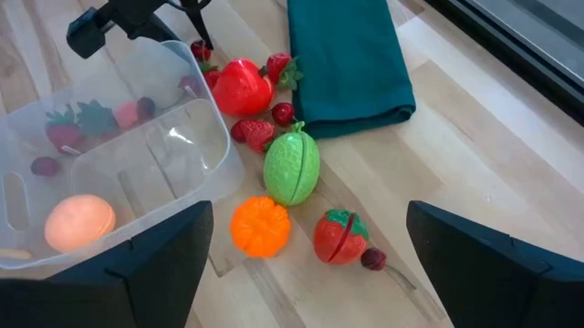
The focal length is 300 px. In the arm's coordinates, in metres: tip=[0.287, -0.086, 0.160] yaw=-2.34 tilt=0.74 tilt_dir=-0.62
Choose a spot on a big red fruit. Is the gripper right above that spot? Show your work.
Big red fruit: at (341, 235)
Where the gripper would land: (329, 248)
Error right in the picture: about 0.010 m
Error up in the picture: about 0.010 m
Picture right, in the arm's axes = (cos(yaw), sin(yaw)) = (cos(-2.34), sin(-2.34)) = (-0.696, -0.718)
Picture up, in the arm's axes = (-sin(yaw), cos(yaw)) = (0.718, -0.696)
Move = error right * picture right + error up * picture up = 0.010 * (-0.696, -0.718) + 0.010 * (0.718, -0.696) = (0.000, -0.014) m
Goal = tip + move = (0.287, -0.086) + (0.000, -0.014) = (0.287, -0.100) m
Distance to move = sqrt(0.000^2 + (-0.014)^2) = 0.014 m
Lined up (within 0.02 m)? 0.014 < 0.02, so yes
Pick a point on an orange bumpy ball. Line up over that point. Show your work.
Orange bumpy ball: at (260, 222)
Where the gripper would land: (329, 248)
Error right in the picture: about -0.056 m
Error up in the picture: about 0.021 m
Picture right, in the arm's axes = (cos(yaw), sin(yaw)) = (cos(-2.34), sin(-2.34)) = (-0.696, -0.718)
Picture up, in the arm's axes = (-sin(yaw), cos(yaw)) = (0.718, -0.696)
Move = error right * picture right + error up * picture up = -0.056 * (-0.696, -0.718) + 0.021 * (0.718, -0.696) = (0.054, 0.026) m
Goal = tip + move = (0.287, -0.086) + (0.054, 0.026) = (0.341, -0.060) m
Distance to move = sqrt(0.054^2 + 0.026^2) = 0.060 m
Lined up already (within 0.02 m)? 0.060 >= 0.02, so no
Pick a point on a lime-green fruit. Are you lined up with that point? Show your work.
Lime-green fruit: at (293, 158)
Where the gripper would land: (329, 248)
Error right in the picture: about -0.027 m
Error up in the picture: about 0.075 m
Picture right, in the arm's axes = (cos(yaw), sin(yaw)) = (cos(-2.34), sin(-2.34)) = (-0.696, -0.718)
Picture up, in the arm's axes = (-sin(yaw), cos(yaw)) = (0.718, -0.696)
Move = error right * picture right + error up * picture up = -0.027 * (-0.696, -0.718) + 0.075 * (0.718, -0.696) = (0.073, -0.033) m
Goal = tip + move = (0.287, -0.086) + (0.073, -0.033) = (0.360, -0.119) m
Distance to move = sqrt(0.073^2 + (-0.033)^2) = 0.080 m
Lined up (within 0.02 m)? 0.080 >= 0.02, so no
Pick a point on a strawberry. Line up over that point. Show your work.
Strawberry: at (258, 128)
Where the gripper would land: (329, 248)
Error right in the picture: about -0.063 m
Error up in the picture: about 0.113 m
Picture right, in the arm's axes = (cos(yaw), sin(yaw)) = (cos(-2.34), sin(-2.34)) = (-0.696, -0.718)
Picture up, in the arm's axes = (-sin(yaw), cos(yaw)) = (0.718, -0.696)
Move = error right * picture right + error up * picture up = -0.063 * (-0.696, -0.718) + 0.113 * (0.718, -0.696) = (0.125, -0.033) m
Goal = tip + move = (0.287, -0.086) + (0.125, -0.033) = (0.412, -0.119) m
Distance to move = sqrt(0.125^2 + (-0.033)^2) = 0.129 m
Lined up already (within 0.02 m)? 0.129 >= 0.02, so no
